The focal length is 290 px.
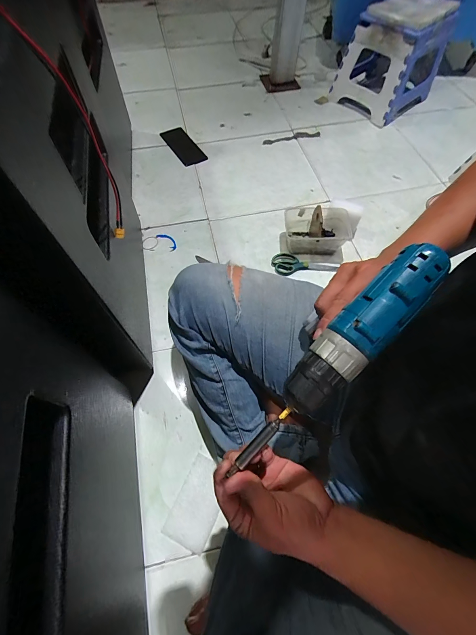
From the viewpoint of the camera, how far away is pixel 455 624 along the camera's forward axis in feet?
0.778

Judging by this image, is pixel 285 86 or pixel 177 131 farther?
pixel 285 86

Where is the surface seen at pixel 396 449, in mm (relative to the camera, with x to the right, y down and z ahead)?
(173, 144, 328)

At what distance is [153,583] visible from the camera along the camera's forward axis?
0.525 meters

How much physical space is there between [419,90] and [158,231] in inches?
49.08

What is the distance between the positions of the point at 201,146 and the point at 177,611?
4.335 feet

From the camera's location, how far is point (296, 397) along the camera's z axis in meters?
0.259

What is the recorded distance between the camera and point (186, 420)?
650mm

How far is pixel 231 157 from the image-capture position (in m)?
1.097

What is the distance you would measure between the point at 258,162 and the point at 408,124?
685 millimetres

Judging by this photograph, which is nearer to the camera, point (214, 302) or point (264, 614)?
point (264, 614)

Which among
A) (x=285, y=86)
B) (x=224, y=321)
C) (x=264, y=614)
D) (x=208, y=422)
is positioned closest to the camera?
(x=264, y=614)

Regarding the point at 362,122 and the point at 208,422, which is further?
the point at 362,122

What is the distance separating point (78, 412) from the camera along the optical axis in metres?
0.529

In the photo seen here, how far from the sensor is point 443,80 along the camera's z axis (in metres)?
1.377

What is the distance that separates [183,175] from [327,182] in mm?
514

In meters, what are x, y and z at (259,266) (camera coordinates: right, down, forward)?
(0.063, -0.152, 0.854)

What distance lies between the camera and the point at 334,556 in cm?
26.8

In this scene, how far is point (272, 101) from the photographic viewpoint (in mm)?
1249

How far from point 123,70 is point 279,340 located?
1717mm

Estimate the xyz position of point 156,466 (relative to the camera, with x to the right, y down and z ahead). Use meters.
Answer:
(-0.170, 0.306, 0.604)

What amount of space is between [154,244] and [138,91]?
3.231 ft

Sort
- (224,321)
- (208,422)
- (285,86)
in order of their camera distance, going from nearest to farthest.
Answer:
(224,321) < (208,422) < (285,86)
